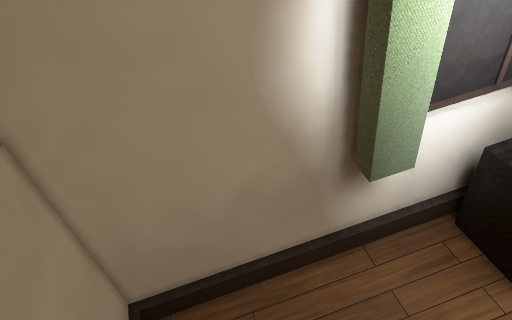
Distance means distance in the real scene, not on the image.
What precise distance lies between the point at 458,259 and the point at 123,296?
1555 millimetres

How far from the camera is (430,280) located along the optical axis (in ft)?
5.356

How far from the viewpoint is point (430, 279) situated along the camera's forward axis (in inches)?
64.41

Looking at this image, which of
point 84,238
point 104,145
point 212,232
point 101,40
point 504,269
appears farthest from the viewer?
point 504,269

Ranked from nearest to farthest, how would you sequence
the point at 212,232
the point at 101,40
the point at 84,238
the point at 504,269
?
1. the point at 101,40
2. the point at 84,238
3. the point at 212,232
4. the point at 504,269

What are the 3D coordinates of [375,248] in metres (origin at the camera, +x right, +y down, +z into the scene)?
(0.602, 0.446, 1.789)

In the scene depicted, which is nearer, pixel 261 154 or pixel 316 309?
pixel 261 154

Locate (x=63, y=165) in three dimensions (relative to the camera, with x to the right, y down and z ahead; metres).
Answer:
(-0.580, 0.017, 1.070)

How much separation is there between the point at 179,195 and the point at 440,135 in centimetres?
112.7

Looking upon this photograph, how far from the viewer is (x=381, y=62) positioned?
101.3 cm

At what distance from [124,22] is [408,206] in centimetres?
155.2

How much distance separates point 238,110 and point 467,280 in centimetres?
132.4

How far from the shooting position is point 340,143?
1376mm

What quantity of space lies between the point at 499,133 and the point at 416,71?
0.909 m

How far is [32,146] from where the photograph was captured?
3.290 feet

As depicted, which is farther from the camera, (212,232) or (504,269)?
(504,269)

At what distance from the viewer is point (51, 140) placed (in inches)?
39.72

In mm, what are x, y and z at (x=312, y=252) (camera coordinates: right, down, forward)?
(272, 446, 1712)

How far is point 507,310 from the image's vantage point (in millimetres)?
1496

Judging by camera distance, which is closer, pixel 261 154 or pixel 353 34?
pixel 353 34

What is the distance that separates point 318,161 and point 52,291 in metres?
0.982

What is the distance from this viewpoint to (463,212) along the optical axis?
1744 millimetres

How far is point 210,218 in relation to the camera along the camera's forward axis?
4.643 ft
